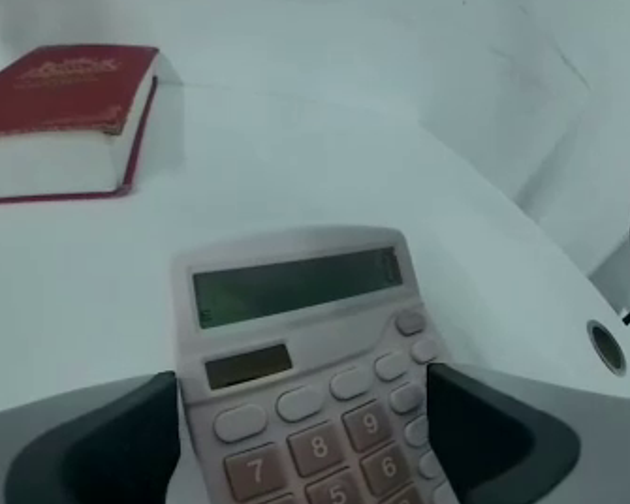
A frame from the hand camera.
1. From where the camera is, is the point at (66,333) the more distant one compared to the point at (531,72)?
no
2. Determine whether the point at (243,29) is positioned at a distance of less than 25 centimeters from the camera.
no
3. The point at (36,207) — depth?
15.0 centimeters
